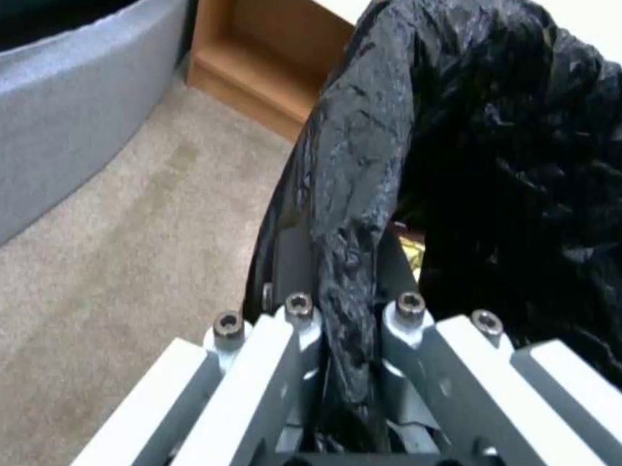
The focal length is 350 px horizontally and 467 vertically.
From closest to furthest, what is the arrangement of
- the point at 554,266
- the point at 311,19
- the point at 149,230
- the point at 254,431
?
the point at 254,431 < the point at 554,266 < the point at 149,230 < the point at 311,19

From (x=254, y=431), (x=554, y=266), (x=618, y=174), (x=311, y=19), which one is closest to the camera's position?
(x=254, y=431)

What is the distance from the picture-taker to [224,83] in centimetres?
91.0

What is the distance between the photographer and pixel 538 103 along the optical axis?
0.18 m

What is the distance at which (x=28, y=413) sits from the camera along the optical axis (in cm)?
37.7

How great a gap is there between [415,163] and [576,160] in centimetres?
8.8

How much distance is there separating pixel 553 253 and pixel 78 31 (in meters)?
0.60

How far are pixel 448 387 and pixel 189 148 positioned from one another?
2.505 feet

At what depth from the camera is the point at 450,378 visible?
0.08 metres

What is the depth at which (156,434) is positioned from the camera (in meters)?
0.07

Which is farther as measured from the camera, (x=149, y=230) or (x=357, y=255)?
(x=149, y=230)

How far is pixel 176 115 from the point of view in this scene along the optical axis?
81.1 cm

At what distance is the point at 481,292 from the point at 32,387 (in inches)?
18.44

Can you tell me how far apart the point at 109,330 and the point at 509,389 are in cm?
51.1

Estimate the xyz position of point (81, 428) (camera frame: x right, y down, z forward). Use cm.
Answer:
(-26.0, 16.6, 39.1)

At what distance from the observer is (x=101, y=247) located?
53.2cm

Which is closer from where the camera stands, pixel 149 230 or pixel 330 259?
pixel 330 259

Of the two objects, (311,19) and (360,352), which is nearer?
(360,352)

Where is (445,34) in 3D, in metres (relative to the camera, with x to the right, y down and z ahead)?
(0.055, -0.061, 0.142)

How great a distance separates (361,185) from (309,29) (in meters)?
1.10

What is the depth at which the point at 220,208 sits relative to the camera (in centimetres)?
69.3

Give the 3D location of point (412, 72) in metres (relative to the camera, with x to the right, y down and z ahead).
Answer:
(0.040, -0.047, 0.137)

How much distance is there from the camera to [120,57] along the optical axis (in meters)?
0.56
